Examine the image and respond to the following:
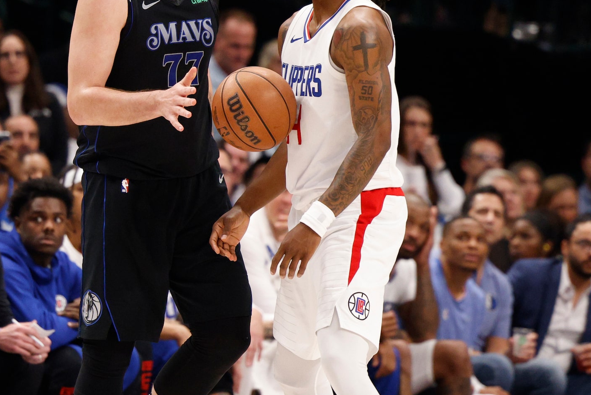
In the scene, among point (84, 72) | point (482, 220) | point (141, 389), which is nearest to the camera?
point (84, 72)

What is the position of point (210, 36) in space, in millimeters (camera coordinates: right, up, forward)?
(-311, 590, 10712)

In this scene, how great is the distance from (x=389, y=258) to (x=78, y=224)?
275 inches

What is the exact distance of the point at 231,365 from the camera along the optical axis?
10730mm

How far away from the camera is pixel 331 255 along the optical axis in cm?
1021

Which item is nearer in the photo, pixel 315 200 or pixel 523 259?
pixel 315 200

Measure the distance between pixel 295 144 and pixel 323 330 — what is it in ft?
2.99

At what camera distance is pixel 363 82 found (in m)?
10.1

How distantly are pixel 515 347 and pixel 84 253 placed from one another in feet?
29.2

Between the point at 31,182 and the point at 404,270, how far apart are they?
2.51m

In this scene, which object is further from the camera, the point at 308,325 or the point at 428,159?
the point at 428,159

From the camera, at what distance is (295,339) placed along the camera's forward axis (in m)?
10.4

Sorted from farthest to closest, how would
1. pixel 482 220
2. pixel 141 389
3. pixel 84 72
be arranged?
pixel 482 220 > pixel 141 389 > pixel 84 72

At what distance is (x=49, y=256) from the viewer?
16724 millimetres

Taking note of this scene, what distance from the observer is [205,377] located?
10.5 metres

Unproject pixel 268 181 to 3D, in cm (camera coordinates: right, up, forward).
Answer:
(-10, 6, 1082)

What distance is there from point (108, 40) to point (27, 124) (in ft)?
31.0

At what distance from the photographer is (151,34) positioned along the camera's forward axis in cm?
1027

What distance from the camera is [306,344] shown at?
10.4 metres

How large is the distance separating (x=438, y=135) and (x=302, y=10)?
1538 centimetres

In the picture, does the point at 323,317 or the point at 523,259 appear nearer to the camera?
the point at 323,317

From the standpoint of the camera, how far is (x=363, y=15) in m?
10.2

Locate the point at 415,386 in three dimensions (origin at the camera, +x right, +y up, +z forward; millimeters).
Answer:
(724, -1144, 17704)
